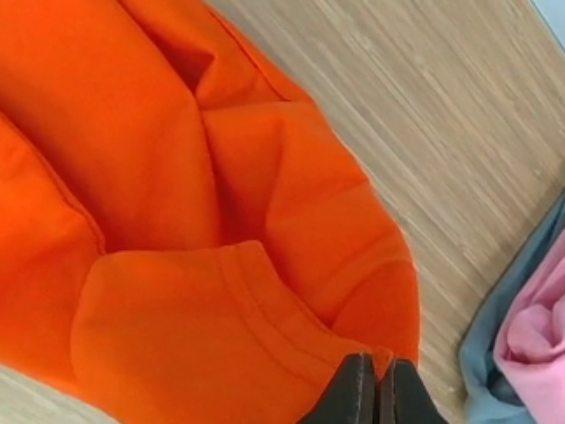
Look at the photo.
Compare the point at (562, 419) with the point at (118, 11): which one is closer to the camera?
I'd say the point at (118, 11).
the depth at the point at (334, 205)?
Approximately 28.6 cm.
I'd like the distance from the camera to the point at (265, 212).
29.8 cm from the camera.
